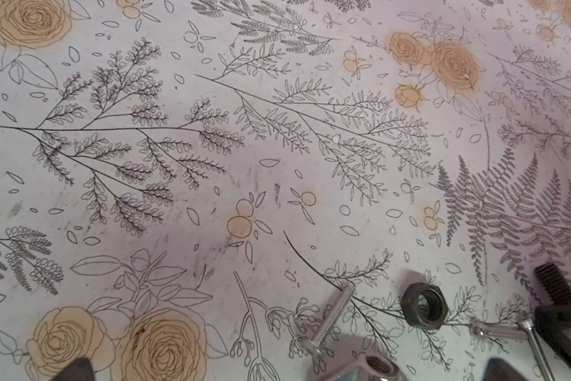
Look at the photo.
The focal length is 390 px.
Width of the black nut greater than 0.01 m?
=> Yes.
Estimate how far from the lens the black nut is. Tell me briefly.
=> 0.213 m from the camera.
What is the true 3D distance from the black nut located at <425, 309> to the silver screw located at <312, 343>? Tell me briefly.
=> Roughly 0.067 m.
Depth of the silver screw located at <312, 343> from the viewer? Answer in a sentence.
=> The camera is 0.189 m from the silver screw located at <312, 343>.
